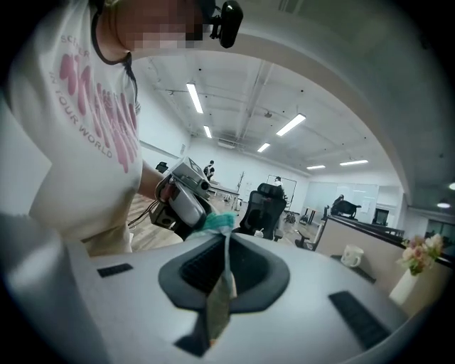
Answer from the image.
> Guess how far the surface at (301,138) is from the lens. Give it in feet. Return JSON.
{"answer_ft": 11.8}
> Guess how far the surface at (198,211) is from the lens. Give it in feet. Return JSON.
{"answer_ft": 0.4}
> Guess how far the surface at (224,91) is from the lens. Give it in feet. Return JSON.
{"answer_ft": 8.4}
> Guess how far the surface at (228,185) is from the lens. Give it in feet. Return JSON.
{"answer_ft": 17.1}
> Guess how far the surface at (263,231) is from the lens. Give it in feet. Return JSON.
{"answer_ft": 4.2}
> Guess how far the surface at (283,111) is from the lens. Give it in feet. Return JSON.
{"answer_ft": 9.0}
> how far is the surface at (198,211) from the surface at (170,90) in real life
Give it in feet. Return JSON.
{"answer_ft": 13.9}
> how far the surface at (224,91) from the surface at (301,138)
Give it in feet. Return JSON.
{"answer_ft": 10.9}
